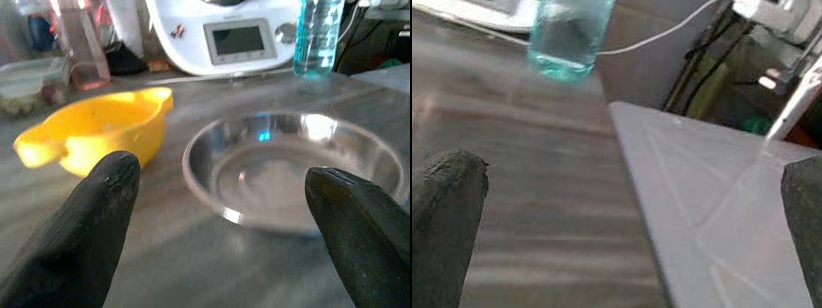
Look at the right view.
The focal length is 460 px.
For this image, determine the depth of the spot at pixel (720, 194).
The depth is 37.8 centimetres.
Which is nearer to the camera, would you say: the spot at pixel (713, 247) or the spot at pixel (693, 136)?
Closer: the spot at pixel (713, 247)
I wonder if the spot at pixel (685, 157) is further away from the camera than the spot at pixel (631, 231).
Yep.
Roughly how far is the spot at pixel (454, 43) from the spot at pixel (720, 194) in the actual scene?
Roughly 29.0 centimetres in a straight line.
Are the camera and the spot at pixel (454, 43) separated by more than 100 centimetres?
Nope.
